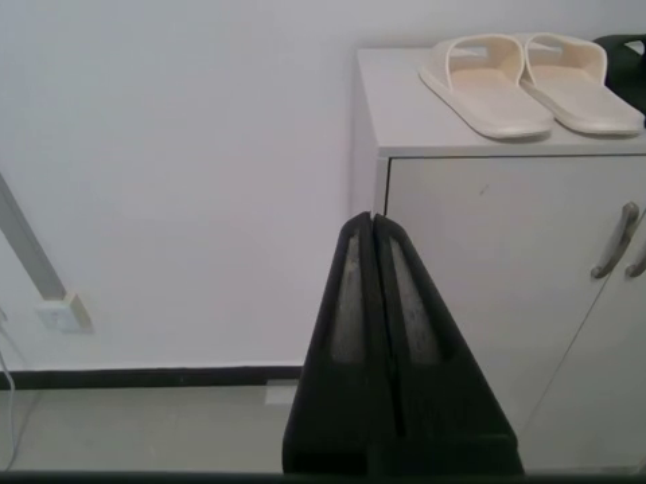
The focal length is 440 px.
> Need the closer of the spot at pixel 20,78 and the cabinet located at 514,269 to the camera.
The nearer one is the cabinet located at 514,269.
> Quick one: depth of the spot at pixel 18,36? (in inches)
It's roughly 19.3 in from the lens.
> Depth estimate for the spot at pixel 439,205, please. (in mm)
The spot at pixel 439,205 sits about 334 mm away.
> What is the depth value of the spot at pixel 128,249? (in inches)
I'd say 26.6 in.
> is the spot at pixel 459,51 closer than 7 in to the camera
No
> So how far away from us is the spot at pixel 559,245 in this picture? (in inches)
Approximately 14.6 in.
